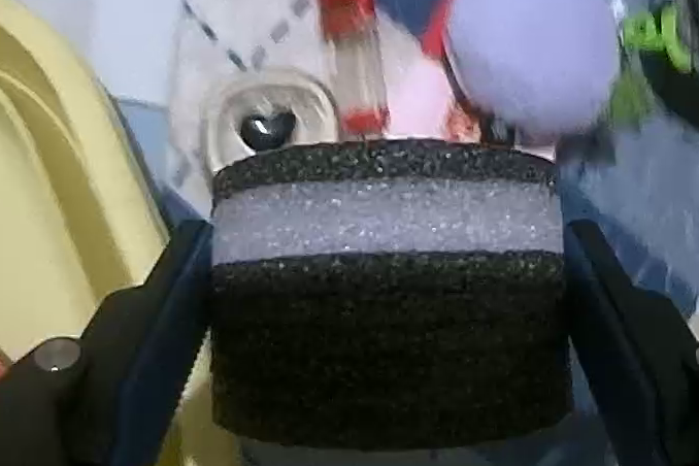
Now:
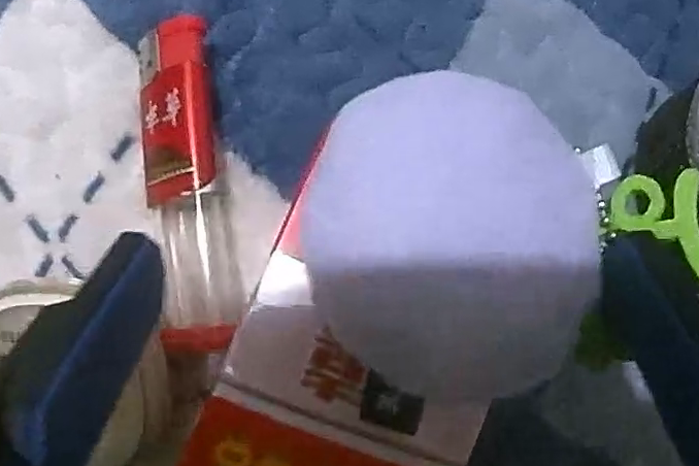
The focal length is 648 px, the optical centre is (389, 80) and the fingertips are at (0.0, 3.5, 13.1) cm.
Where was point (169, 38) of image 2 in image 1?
out of view
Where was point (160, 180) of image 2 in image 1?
[335, 20]
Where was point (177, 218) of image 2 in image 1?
[346, 48]
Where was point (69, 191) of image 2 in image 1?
[260, 34]
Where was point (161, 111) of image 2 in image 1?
out of view
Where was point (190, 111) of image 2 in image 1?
out of view
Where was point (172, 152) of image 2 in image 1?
[345, 1]
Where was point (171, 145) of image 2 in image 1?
out of view
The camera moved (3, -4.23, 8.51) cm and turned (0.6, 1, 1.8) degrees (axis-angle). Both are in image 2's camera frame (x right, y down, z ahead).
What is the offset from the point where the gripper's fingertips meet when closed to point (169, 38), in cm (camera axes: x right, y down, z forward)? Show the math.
Match in image 1: out of view, so can't triangulate
Depth ≈ 15.5 cm
Right of the camera ≈ -5.5 cm
Down from the camera ≈ -1.0 cm
Offset = (right, down, depth) - fingertips = (-5.5, -1.0, 15.5) - (0.0, 3.5, 13.1) = (-5.5, -4.5, 2.4) cm
Is that point where the fingertips would close? no
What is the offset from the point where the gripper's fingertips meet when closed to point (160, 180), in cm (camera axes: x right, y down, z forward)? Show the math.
Match in image 1: (335, 20)
Lens distortion: small
Without the rotation = (335, 20) rotated by (-0.6, -1, -1.8) degrees = (322, 29)
Shift in x = 322 - 160 = 162 px
Pixels from centre = 322 - 389 = -67 px
Depth = (focal length × move right - pixels from centre × move ahead) / shift = (648 × 3 - (-67) × 8.51) / 162 = (1944 - (-570.17)) / 162 = 2514.17 / 162 = 15.5 cm
Right of the camera ≈ -5.8 cm
Down from the camera ≈ 2.5 cm
Offset = (right, down, depth) - fingertips = (-5.8, 2.5, 15.5) - (0.0, 3.5, 13.1) = (-5.8, -1.0, 2.4) cm
Is that point where the fingertips would close? no
